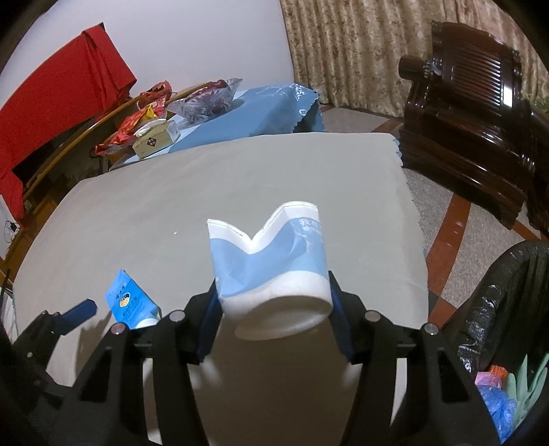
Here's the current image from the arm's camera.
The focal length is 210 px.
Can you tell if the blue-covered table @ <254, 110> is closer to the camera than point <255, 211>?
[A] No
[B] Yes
A
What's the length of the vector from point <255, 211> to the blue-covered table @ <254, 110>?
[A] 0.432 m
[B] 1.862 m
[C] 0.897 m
A
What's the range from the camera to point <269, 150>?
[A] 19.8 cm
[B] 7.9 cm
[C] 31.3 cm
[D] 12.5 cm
C
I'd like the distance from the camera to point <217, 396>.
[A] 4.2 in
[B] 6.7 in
A
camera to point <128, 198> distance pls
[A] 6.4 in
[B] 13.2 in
B
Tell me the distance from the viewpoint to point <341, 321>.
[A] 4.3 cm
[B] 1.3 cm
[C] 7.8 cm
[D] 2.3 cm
C
